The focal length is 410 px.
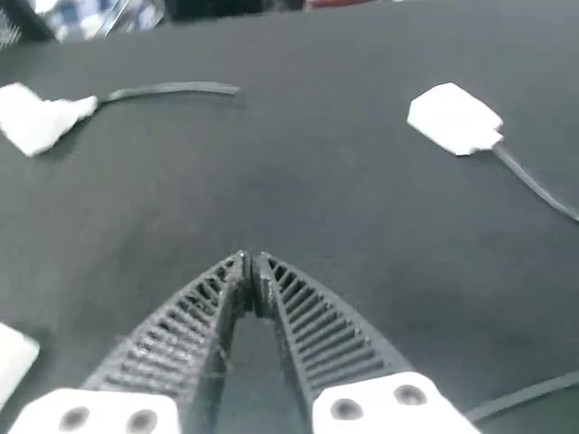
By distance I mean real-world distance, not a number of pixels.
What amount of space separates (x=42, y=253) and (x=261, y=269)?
197 mm

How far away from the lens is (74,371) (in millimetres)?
210

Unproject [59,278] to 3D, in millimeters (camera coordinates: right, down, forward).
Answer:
(-133, 40, 245)

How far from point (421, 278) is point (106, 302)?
6.88 inches

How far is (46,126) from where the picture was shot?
301 mm

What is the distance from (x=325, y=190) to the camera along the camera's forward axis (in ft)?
0.86

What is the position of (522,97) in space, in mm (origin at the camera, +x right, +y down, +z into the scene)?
(169, -82, 294)

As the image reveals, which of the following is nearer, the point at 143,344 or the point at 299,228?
the point at 143,344

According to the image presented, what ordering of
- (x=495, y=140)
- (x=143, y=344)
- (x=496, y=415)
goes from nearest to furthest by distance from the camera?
1. (x=143, y=344)
2. (x=496, y=415)
3. (x=495, y=140)

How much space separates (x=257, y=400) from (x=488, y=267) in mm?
140

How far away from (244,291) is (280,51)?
0.28 meters

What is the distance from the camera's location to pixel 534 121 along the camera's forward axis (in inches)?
11.00

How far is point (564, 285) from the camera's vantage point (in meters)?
0.22

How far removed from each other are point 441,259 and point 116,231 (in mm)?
196

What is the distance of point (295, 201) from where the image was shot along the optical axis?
10.26 inches

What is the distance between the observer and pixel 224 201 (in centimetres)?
26.6

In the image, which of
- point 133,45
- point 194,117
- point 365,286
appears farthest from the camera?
point 133,45

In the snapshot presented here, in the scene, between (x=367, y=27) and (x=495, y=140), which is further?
(x=367, y=27)

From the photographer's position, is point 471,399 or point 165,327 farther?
point 471,399

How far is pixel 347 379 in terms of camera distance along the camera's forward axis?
0.09m

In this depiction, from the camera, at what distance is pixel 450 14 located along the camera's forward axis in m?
0.36

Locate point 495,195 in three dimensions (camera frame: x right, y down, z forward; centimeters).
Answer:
(12.7, -1.0, 24.9)

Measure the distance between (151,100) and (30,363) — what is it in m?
0.21
